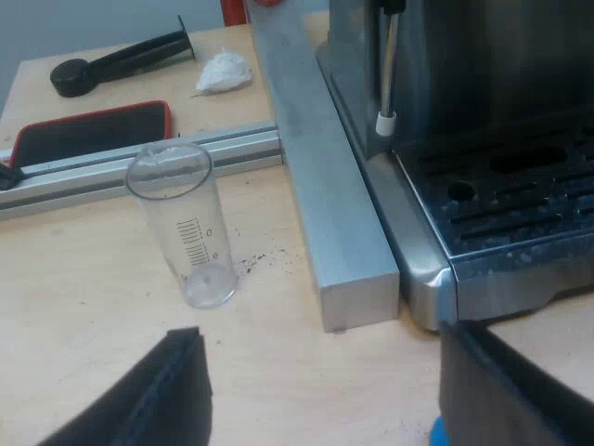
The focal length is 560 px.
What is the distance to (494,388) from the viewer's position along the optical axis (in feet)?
0.29

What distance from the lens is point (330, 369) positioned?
36.2cm

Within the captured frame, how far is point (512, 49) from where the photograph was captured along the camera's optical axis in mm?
387

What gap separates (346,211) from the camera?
38.3cm

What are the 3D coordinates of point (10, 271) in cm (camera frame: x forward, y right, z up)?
(44.8, -23.2, -2.7)

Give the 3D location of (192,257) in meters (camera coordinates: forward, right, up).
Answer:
(0.361, -0.072, -0.013)

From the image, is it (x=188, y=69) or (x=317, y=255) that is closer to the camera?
(x=317, y=255)

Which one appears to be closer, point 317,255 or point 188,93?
point 317,255

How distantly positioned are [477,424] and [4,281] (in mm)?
433

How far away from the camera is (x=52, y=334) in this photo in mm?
401

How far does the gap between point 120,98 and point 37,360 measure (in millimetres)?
323

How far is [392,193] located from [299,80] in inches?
6.96

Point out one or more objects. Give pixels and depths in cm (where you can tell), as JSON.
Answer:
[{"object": "espresso machine", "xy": [483, 139], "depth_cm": 41.6}, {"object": "clear measuring glass", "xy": [181, 228]}, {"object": "crumpled white tissue", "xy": [223, 72], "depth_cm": 59.0}, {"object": "metal bar", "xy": [325, 186], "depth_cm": 40.2}]

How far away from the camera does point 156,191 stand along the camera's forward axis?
1.189ft

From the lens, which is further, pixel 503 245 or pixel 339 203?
pixel 339 203

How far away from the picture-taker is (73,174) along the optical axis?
47.9 cm

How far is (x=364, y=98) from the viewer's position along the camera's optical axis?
1.317ft

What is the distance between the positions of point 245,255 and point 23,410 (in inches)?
7.12
